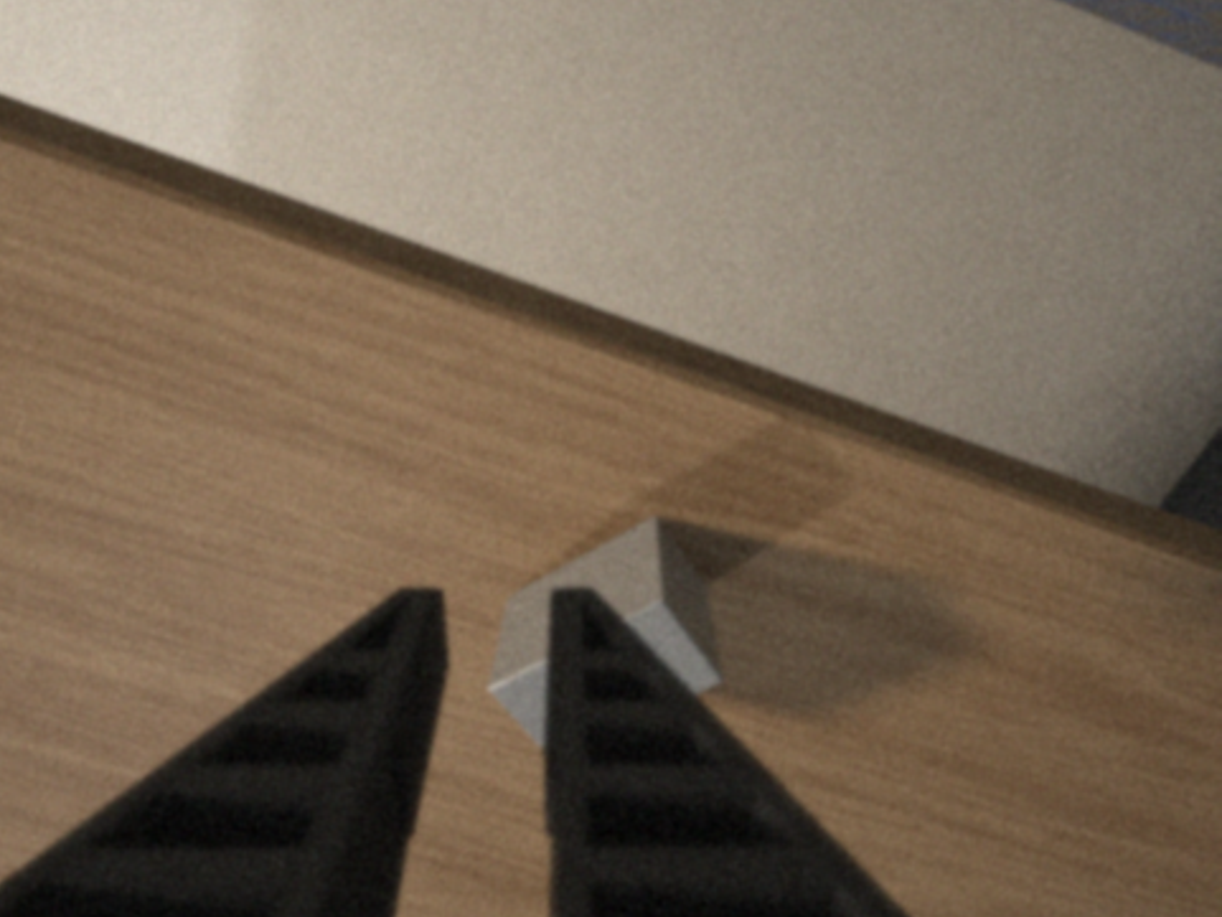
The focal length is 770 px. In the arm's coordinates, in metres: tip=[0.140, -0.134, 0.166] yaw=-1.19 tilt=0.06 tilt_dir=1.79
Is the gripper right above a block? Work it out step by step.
Block: pixel (638, 590)
Spot straight below the gripper: (544, 426)
Error right in the picture ≈ 0.020 m
Error up in the picture ≈ -0.024 m
Picture right, in the arm's axes = (cos(yaw), sin(yaw)) = (cos(-1.19), sin(-1.19)) = (0.372, -0.928)
Picture up, in the arm's axes = (-sin(yaw), cos(yaw)) = (0.928, 0.372)
Move = error right × picture right + error up × picture up = 0.020 × (0.372, -0.928) + (-0.024) × (0.928, 0.372) = (-0.015, -0.027) m
Target = tip + move = (0.140, -0.134) + (-0.015, -0.027) = (0.125, -0.161) m
Distance to move = √((-0.015)² + (-0.027)²) = 0.031 m
Lined up (within 0.02 m)? 0.031 ≥ 0.02, so no
